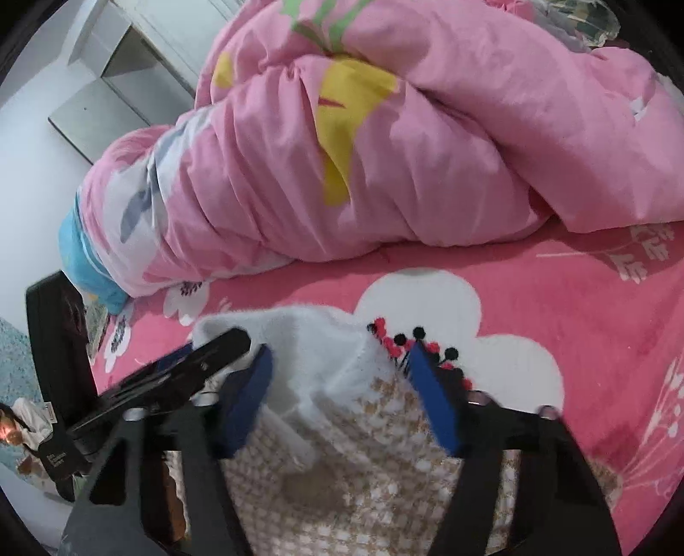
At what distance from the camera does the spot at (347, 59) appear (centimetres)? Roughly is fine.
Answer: About 14 centimetres
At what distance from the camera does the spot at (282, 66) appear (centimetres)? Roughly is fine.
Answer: About 16 centimetres
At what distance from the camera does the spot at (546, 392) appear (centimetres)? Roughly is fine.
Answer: About 13 centimetres
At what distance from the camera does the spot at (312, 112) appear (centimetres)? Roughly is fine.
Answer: About 15 centimetres
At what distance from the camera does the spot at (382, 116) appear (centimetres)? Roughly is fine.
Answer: About 14 centimetres
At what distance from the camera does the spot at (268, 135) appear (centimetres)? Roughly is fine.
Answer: About 17 centimetres
